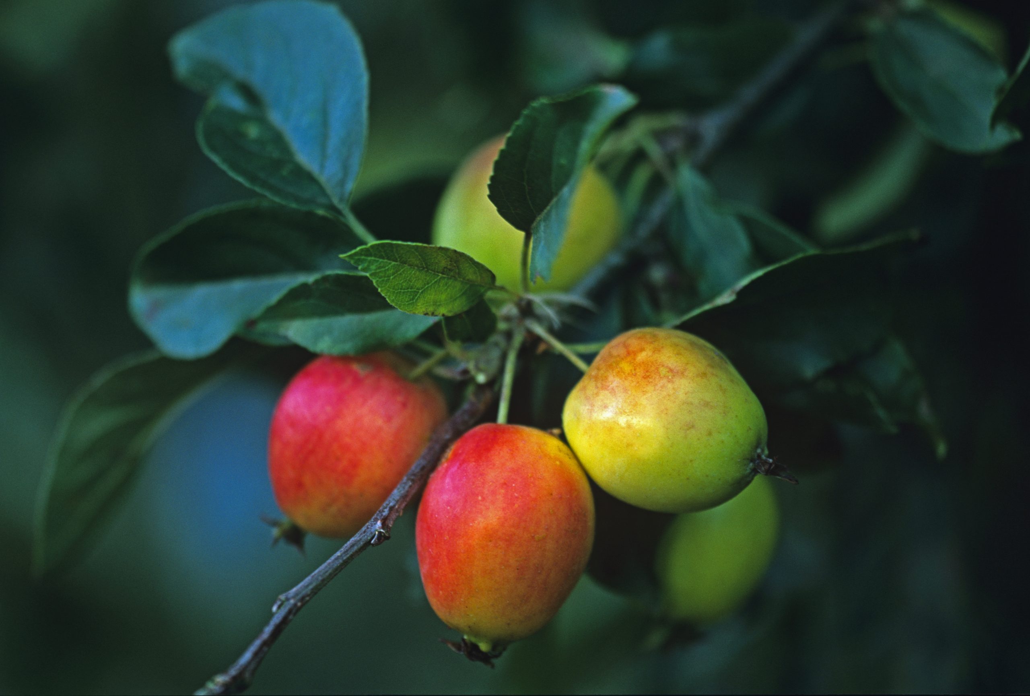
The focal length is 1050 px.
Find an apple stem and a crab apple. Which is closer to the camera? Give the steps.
Apple stem: at (509, 373), depth ≈ 19.9 cm
Crab apple: at (504, 533), depth ≈ 17.5 cm
Depths: 17.5 < 19.9
Closer: crab apple
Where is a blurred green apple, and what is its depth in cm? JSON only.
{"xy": [505, 241], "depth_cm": 24.5}
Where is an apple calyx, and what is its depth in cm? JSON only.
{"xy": [474, 651], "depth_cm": 18.2}
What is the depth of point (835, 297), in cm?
21.5
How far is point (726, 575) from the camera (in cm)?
24.3
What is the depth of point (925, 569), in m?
0.334
